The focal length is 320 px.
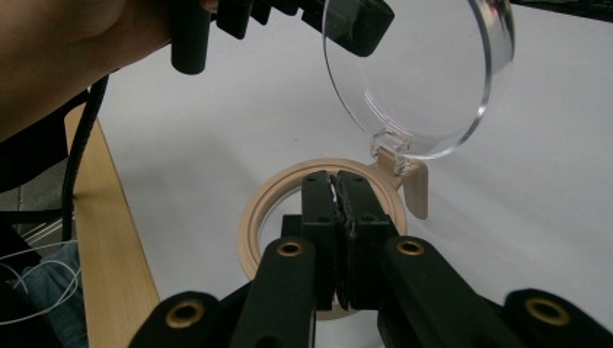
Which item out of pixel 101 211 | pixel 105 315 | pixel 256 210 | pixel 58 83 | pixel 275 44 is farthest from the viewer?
pixel 275 44

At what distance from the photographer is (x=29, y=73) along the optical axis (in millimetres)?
176

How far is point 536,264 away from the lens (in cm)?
19.9

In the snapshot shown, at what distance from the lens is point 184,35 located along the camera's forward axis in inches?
7.87

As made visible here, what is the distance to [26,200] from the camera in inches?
53.72

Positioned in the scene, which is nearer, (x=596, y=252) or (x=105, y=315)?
(x=596, y=252)

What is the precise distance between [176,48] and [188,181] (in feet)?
0.48

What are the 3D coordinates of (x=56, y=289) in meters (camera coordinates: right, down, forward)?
(-0.266, 0.122, 0.332)

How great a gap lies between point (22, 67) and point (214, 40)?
0.38 metres

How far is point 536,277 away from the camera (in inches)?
7.66

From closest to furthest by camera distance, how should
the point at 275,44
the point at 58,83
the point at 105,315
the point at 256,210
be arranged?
the point at 256,210 → the point at 58,83 → the point at 105,315 → the point at 275,44

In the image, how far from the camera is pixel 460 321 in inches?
1.97

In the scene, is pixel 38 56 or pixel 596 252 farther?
pixel 596 252

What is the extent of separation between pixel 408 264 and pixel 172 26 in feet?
0.68

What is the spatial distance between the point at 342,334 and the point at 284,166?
0.16m

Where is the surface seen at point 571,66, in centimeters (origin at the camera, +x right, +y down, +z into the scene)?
(25.4, -10.3, 30.3)

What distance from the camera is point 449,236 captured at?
0.733 feet

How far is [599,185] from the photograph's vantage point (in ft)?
0.73

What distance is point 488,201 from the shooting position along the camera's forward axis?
0.23m

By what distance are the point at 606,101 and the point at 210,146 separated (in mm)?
369

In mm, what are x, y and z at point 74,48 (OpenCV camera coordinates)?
(-134, -73, 181)

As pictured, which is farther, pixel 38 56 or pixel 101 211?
pixel 101 211

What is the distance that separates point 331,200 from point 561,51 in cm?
36.5
